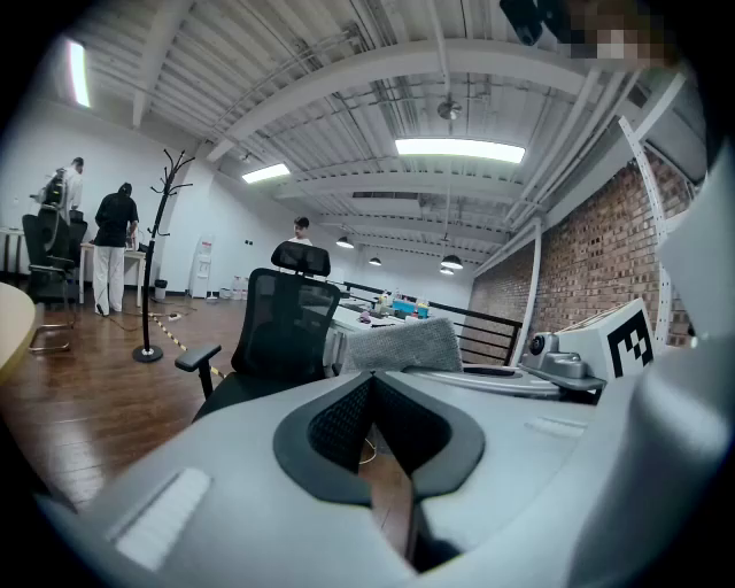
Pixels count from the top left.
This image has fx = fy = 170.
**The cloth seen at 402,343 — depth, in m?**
0.126 meters

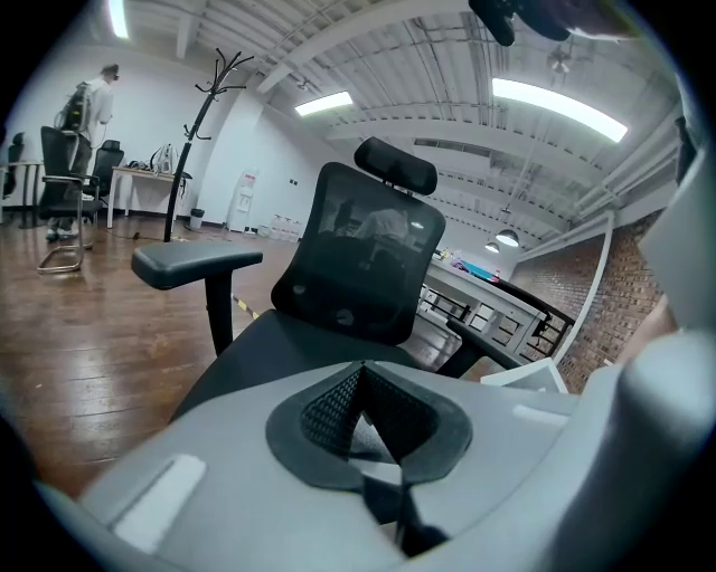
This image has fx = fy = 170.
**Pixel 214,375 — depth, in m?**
0.183 meters

